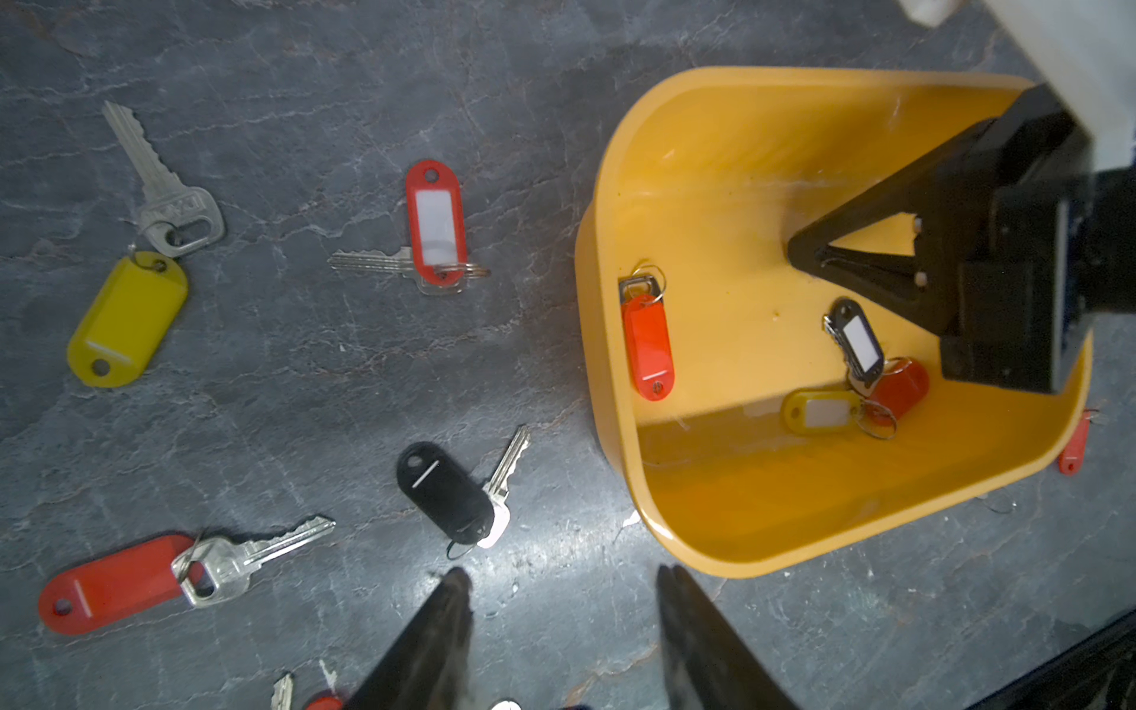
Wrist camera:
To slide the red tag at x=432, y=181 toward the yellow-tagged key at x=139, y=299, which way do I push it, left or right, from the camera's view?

left

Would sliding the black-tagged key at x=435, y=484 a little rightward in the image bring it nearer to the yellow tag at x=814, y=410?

yes

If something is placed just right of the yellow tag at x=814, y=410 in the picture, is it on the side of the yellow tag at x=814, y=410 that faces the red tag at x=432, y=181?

no

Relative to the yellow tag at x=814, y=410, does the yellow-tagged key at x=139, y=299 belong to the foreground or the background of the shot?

the foreground

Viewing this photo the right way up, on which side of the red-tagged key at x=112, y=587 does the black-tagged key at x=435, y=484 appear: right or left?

right

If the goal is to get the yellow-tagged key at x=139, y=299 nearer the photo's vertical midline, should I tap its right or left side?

left

